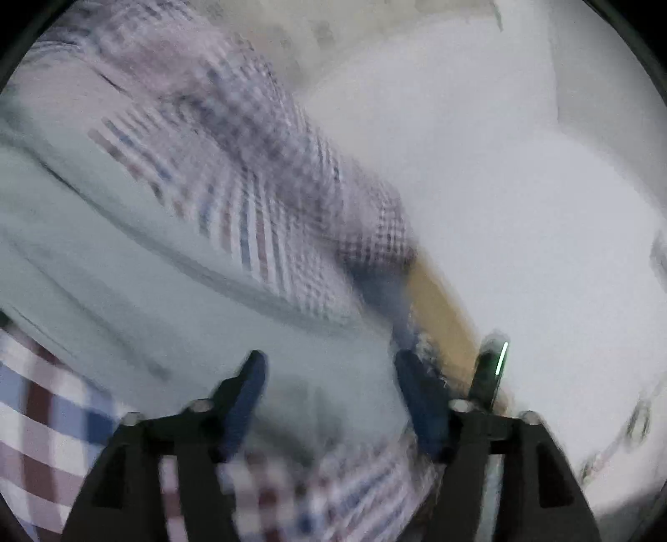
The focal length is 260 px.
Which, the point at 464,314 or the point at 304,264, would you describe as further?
the point at 464,314

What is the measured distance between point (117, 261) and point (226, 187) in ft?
1.237

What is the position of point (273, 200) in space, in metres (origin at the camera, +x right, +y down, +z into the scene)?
(-0.178, -0.282, 0.776)

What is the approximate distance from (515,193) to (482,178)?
0.268 meters

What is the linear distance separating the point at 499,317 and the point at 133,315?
1.408m

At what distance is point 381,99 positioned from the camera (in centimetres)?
100.9

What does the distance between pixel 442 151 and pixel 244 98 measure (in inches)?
51.14

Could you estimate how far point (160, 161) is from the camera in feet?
1.059

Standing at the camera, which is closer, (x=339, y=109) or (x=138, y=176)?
(x=138, y=176)

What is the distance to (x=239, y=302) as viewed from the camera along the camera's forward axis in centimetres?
34.3

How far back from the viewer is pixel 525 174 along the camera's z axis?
1.224 meters

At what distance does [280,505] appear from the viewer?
17.0 centimetres

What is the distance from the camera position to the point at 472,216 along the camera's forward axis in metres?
1.402

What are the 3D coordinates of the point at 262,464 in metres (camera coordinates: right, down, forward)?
(-0.062, 0.166, 0.194)

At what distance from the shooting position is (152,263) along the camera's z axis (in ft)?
0.762

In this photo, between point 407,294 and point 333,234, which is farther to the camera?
point 407,294

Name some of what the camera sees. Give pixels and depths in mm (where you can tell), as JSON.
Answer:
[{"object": "white wall", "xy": [521, 167], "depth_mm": 1223}, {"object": "checked bedspread", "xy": [46, 417]}, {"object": "green light", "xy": [492, 367], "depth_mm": 336}, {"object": "pale green garment", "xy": [125, 267], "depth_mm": 193}]

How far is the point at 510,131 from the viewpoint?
3.790 ft
